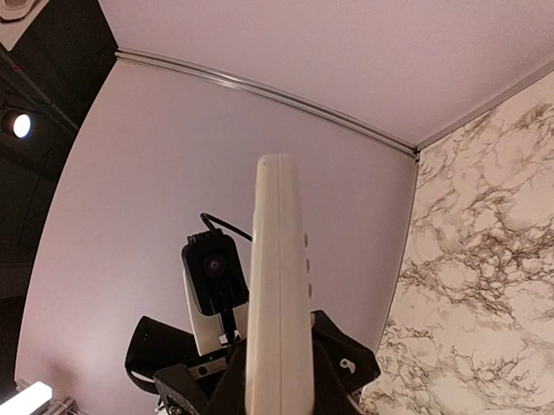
Can you tell how far pixel (x=249, y=67) is from the camera?
~73.9 centimetres
Can you tell if pixel (x=141, y=314) is more than 40 centimetres away from the camera? Answer yes or no.
Yes
How far from the camera would you say pixel (x=78, y=364) is?
~59.6 centimetres
Pixel (x=36, y=187) or pixel (x=120, y=214): which one is nearer the camera?
Pixel (x=120, y=214)
Determine the additional camera distance of pixel (x=74, y=23) over pixel (x=329, y=219).
~129.0 centimetres
